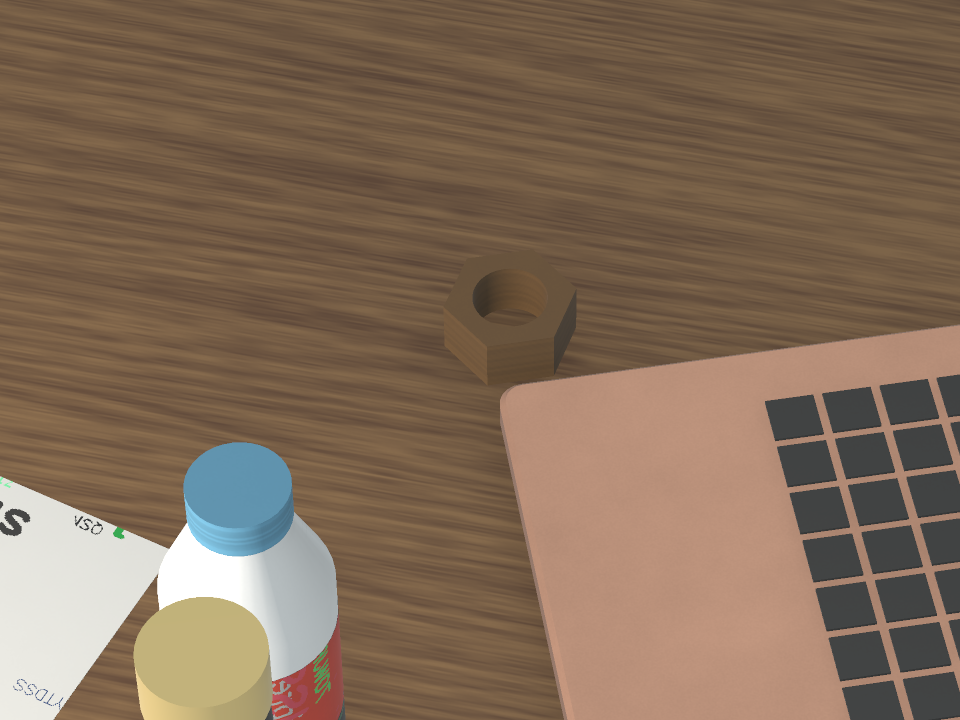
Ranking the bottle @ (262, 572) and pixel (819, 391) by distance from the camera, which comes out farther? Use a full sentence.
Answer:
Of the bottle @ (262, 572) and pixel (819, 391), the more distant from the viewpoint is pixel (819, 391).
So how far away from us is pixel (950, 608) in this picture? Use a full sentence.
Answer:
In camera coordinates, pixel (950, 608) has a depth of 1.25 m.
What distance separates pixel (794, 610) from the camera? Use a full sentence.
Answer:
The distance between the camera and pixel (794, 610) comes out to 1.25 m.
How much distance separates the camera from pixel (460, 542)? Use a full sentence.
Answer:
Pixel (460, 542) is at a depth of 1.28 m.
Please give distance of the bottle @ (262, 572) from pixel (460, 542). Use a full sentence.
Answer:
The bottle @ (262, 572) and pixel (460, 542) are 0.17 m apart.
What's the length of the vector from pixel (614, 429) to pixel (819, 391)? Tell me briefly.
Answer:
Straight-line distance, pixel (614, 429) to pixel (819, 391): 0.07 m.
